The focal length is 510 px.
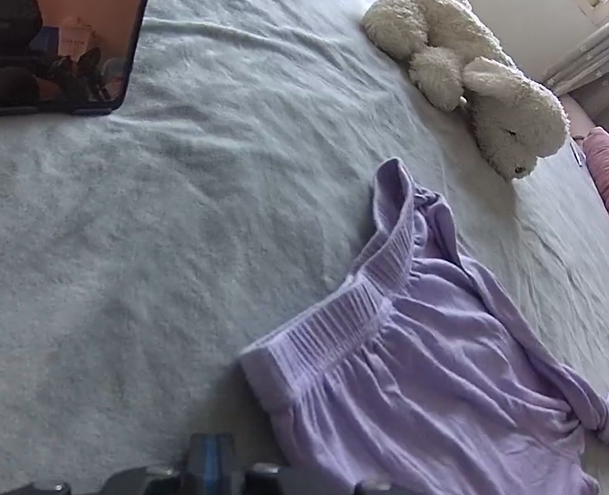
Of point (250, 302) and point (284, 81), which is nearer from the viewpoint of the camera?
point (250, 302)

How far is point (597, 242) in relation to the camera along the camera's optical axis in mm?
840

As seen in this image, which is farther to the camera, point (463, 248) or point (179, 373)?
point (463, 248)

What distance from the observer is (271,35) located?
1.239ft

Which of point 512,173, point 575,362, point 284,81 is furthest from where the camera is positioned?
point 512,173

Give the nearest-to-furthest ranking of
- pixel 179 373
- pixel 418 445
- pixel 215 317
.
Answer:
pixel 179 373 → pixel 215 317 → pixel 418 445

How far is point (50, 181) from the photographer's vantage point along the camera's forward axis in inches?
6.96

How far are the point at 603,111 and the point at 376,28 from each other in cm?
219.5

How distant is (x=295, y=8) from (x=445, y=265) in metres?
0.287

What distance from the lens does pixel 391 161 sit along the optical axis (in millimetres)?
335

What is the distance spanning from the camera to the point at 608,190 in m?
1.168

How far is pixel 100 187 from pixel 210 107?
0.311ft

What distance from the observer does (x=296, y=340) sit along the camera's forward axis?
0.641 ft

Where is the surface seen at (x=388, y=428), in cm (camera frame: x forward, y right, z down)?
(20.9, 3.8, 7.6)

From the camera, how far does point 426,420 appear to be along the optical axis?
223 millimetres

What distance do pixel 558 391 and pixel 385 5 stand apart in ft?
1.516

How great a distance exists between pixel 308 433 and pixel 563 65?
2.480m

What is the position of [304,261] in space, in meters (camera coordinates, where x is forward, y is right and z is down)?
(0.243, 0.000, 0.006)

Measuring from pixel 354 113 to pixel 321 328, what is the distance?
0.725 ft

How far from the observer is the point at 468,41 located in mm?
579

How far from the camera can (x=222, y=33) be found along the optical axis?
0.328m

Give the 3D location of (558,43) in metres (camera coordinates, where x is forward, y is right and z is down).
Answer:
(2.147, 1.272, -1.020)

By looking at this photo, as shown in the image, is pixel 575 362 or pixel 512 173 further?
pixel 512 173
